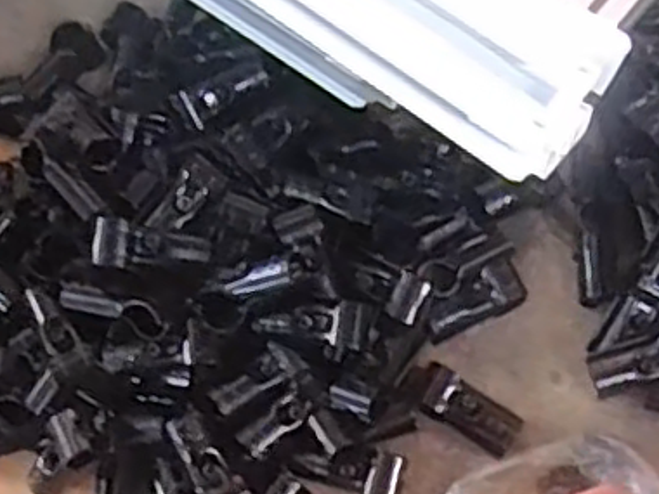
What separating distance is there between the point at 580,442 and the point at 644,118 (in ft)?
0.841

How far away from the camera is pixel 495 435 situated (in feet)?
2.398

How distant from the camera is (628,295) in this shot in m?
0.748

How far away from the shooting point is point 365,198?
0.780 meters

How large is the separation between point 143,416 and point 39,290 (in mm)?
117

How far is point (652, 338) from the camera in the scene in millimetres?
726

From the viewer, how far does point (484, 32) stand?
0.671 m

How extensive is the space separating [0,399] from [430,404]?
30.5 centimetres

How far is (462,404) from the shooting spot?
0.726 m

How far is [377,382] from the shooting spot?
2.319ft

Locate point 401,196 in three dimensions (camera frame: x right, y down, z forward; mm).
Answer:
(56, -39, 792)

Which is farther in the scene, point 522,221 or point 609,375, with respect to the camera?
point 522,221

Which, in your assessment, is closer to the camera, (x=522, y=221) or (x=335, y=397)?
(x=335, y=397)

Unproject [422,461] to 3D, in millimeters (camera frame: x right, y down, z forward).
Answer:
(68, 157, 734)

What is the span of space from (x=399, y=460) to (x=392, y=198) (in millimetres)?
205

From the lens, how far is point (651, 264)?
741 mm

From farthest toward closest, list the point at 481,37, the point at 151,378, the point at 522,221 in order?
the point at 522,221
the point at 151,378
the point at 481,37

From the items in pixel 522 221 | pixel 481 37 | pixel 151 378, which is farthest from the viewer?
pixel 522 221

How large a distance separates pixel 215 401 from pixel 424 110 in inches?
9.65

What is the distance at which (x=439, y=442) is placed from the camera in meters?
0.741

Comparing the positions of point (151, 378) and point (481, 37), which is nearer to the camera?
point (481, 37)

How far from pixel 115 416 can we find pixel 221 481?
0.091 metres

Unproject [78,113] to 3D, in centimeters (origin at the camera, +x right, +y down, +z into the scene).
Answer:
(-18.8, -10.0, 78.6)
